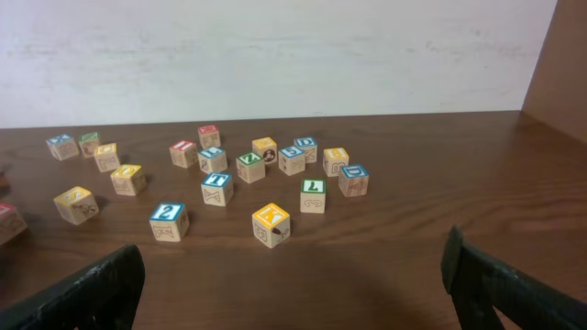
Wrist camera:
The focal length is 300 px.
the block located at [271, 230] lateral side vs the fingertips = left
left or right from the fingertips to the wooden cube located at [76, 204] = left
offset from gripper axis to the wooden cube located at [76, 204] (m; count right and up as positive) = -0.249, -0.114
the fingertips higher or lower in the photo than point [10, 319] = higher
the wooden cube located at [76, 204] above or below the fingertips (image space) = above
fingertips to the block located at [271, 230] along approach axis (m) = 0.175
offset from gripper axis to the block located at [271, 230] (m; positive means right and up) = -0.020, -0.116
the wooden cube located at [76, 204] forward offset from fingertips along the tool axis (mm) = 217
